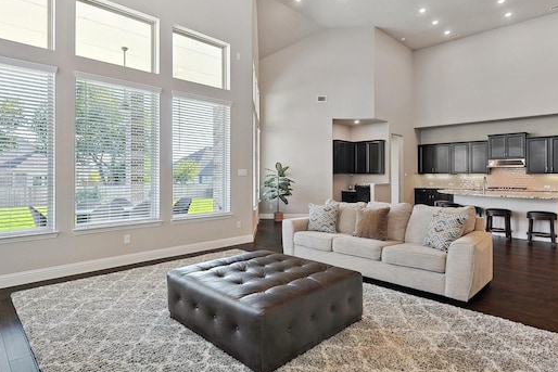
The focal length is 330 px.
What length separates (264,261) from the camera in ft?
9.95

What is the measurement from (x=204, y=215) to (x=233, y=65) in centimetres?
268

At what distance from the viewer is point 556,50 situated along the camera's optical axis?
8625mm

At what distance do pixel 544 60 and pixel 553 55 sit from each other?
0.58ft

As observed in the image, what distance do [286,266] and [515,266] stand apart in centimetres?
369

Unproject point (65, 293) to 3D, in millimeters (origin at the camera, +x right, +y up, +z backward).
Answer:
(-2209, -1109, -3363)

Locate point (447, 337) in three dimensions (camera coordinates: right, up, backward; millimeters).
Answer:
(1257, -1136, -2647)

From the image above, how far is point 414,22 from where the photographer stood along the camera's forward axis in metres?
8.97

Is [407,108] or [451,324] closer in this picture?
[451,324]

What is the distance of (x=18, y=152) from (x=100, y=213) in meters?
1.18

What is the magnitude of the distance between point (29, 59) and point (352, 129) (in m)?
8.52

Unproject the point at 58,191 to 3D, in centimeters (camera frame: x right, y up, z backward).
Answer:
(-268, -7, -389)

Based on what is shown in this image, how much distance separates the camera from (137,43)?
184 inches

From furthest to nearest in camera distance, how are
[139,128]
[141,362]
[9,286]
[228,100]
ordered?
[228,100]
[139,128]
[9,286]
[141,362]

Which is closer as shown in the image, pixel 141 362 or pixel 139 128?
pixel 141 362

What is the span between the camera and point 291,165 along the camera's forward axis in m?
9.52

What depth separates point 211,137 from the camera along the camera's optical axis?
219 inches

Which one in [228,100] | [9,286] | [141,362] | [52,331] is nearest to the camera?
[141,362]

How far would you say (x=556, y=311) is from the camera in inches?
128

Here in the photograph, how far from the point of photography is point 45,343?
94.4 inches

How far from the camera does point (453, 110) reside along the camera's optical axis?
10277 millimetres

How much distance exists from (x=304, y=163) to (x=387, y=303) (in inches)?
251
